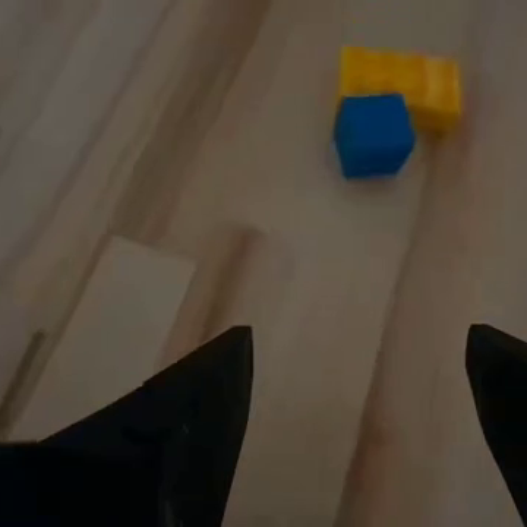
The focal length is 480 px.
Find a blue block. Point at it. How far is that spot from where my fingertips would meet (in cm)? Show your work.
Where the fingertips would meet: pixel (365, 350), depth ≈ 11.0 cm
Blue block: pixel (374, 133), depth ≈ 22.0 cm
Ahead = object depth - fingertip depth = 22.0 - 11.0 = 11.0 cm
Right of the fingertips ≈ 1.5 cm
Down from the fingertips ≈ -8.1 cm
Total distance = √(ahead² + right² + down²) = √(11.0² + 1.5² + (-8.1)²) = 13.7 cm
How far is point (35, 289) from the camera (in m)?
0.21
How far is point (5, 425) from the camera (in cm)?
19.1
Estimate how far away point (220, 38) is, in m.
0.26
